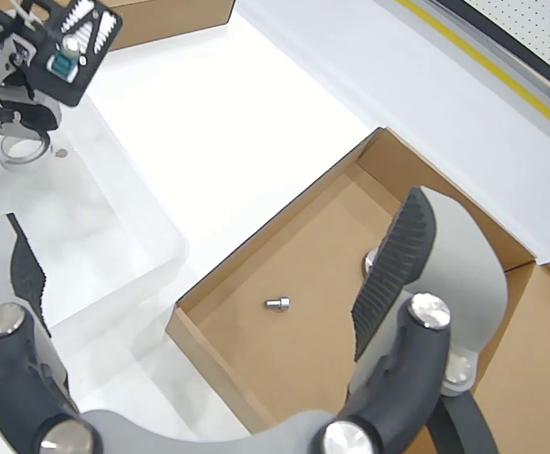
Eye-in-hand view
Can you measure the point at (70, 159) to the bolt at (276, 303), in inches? 9.8 inches
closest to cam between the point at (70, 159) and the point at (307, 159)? the point at (70, 159)
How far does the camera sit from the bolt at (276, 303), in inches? 14.0 inches
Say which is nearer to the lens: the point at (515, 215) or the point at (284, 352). the point at (284, 352)
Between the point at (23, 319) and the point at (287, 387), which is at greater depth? the point at (287, 387)
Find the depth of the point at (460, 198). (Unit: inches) 16.2 inches
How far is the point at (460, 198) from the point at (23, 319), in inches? 16.4 inches
